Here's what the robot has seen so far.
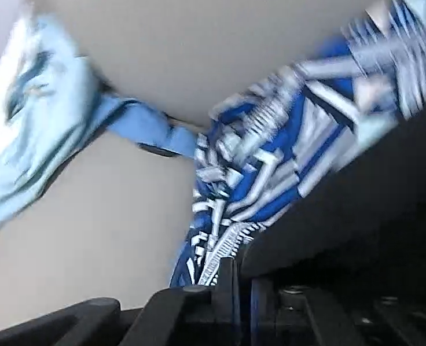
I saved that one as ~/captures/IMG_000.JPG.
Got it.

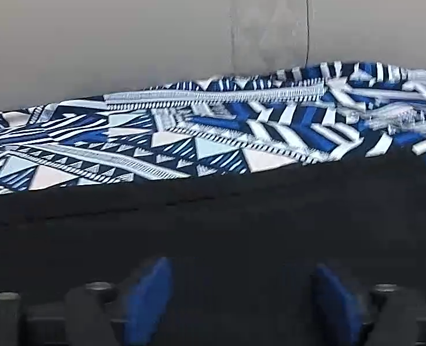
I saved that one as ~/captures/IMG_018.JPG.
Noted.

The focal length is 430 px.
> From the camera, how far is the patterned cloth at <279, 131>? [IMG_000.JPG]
I'd say 30.0 cm.
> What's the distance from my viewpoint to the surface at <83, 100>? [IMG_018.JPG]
36.3 cm or so.
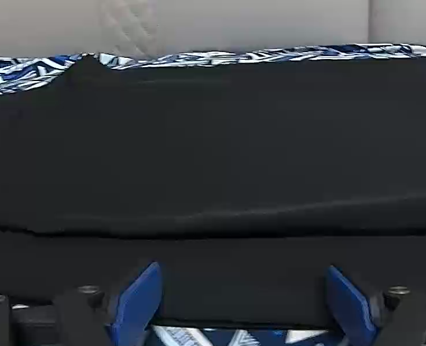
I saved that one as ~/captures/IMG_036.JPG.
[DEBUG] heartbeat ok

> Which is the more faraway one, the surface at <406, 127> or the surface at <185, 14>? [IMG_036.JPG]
The surface at <185, 14>, by depth.
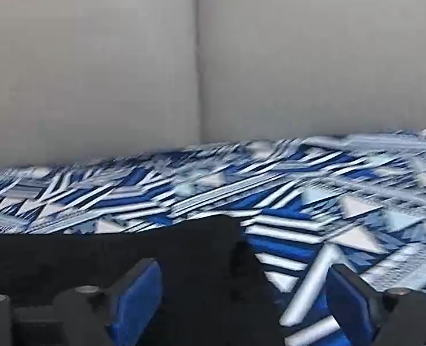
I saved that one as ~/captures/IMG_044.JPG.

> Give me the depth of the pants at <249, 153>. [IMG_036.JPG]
It's about 22.9 cm away.
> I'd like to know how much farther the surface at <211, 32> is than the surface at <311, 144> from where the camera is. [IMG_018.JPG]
Estimated 14.9 cm.
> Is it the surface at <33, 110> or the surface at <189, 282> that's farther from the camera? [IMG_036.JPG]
The surface at <33, 110> is the farther one.
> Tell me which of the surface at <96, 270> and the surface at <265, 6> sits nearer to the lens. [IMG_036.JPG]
It looks like the surface at <96, 270> is nearer.
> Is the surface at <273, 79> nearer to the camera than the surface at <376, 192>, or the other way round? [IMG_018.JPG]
The surface at <376, 192>, it seems.
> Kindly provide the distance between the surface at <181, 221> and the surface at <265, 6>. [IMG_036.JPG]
Just about 42.6 cm.
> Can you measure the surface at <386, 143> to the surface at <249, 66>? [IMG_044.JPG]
Somewhere around 17.5 cm.
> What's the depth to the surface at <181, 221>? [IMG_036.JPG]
It's roughly 19.0 cm from the lens.
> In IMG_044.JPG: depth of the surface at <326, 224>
29.3 cm.
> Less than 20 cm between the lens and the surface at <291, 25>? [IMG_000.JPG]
No.
